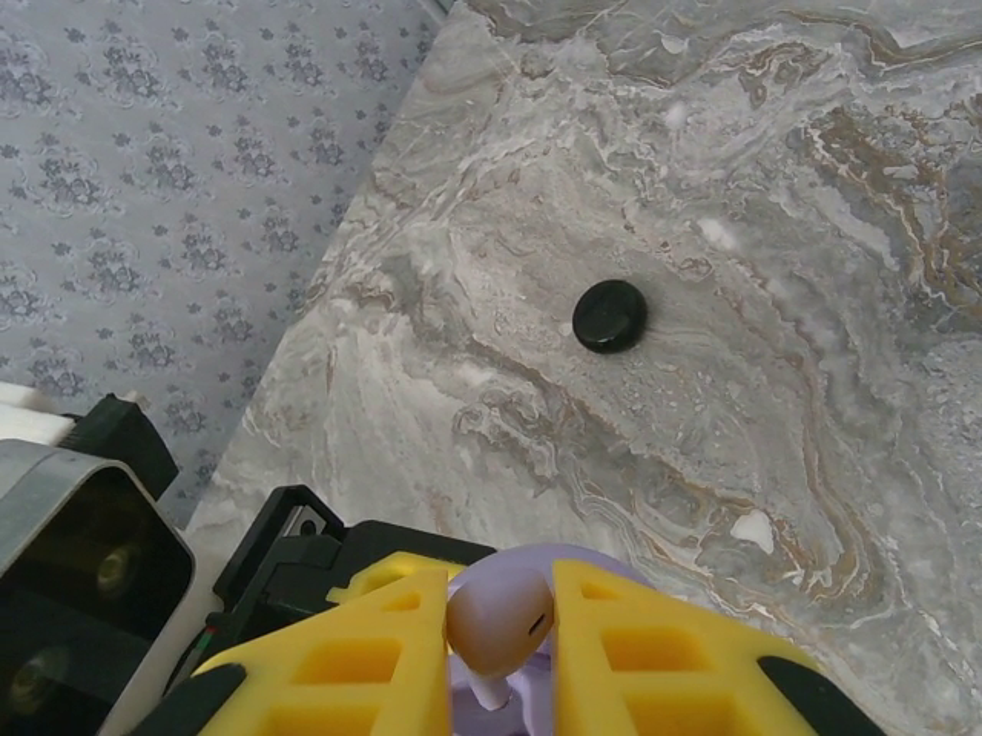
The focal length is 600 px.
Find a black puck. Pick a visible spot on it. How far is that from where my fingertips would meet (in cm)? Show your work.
Where the fingertips would meet: at (499, 595), depth ≈ 9.3 cm
Black puck: at (611, 310), depth ≈ 37.4 cm
Forward = object depth − fingertip depth = 37.4 − 9.3 = 28.1 cm
Right of the fingertips ≈ 7.3 cm
Down from the fingertips ≈ -7.2 cm
Straight-line distance = √(forward² + right² + down²) = √(28.1² + 7.3² + (-7.2)²) = 29.9 cm
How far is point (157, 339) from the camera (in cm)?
62.4
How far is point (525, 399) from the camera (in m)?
0.42
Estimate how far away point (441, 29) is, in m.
0.69
